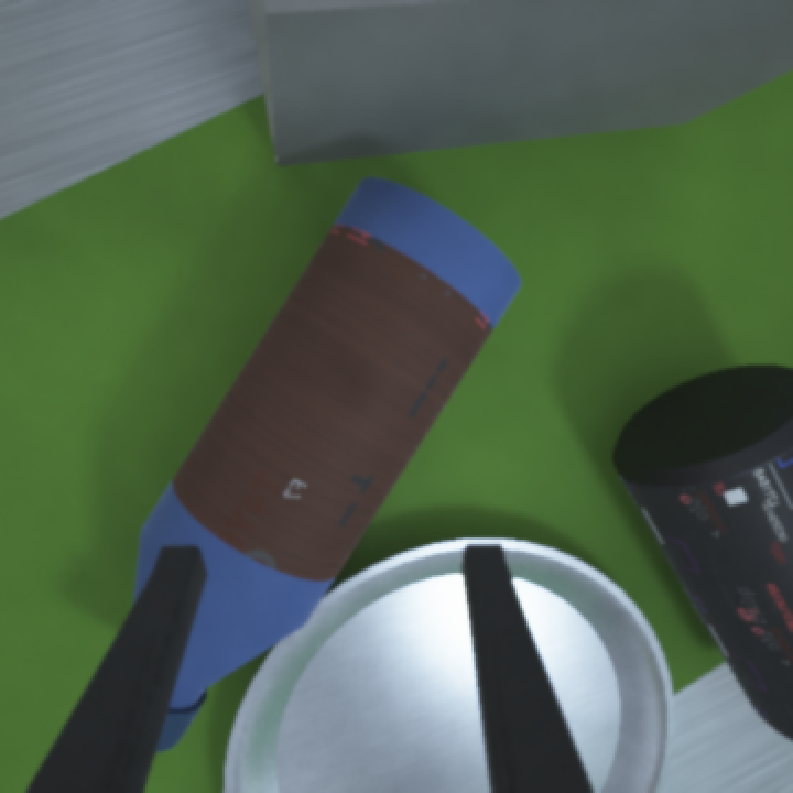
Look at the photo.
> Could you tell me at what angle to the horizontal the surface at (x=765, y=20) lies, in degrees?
90
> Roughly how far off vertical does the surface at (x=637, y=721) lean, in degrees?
64
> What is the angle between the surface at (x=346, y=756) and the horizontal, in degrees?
0
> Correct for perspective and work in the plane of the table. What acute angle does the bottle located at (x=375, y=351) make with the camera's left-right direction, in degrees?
57
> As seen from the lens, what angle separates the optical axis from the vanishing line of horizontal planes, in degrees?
77
